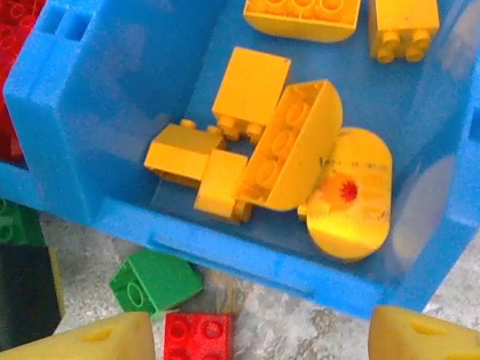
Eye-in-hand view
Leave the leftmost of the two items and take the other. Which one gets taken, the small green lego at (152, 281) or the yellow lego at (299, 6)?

the yellow lego

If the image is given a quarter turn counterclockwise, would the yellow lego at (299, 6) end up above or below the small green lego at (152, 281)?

above

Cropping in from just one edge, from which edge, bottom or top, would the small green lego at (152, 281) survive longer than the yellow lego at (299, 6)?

top

